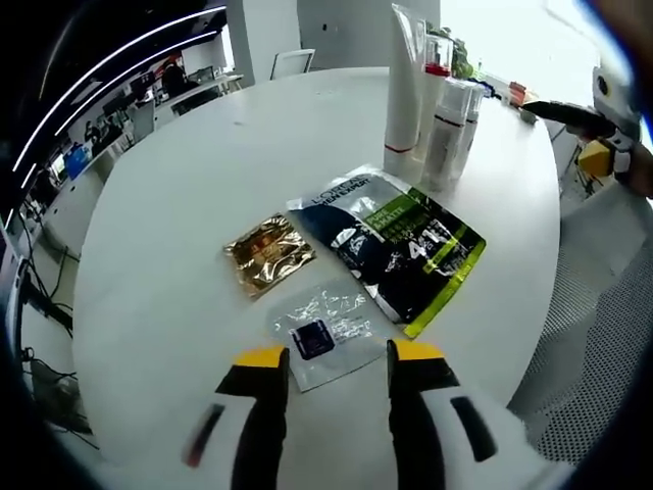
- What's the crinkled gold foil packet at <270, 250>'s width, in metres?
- 0.061 m
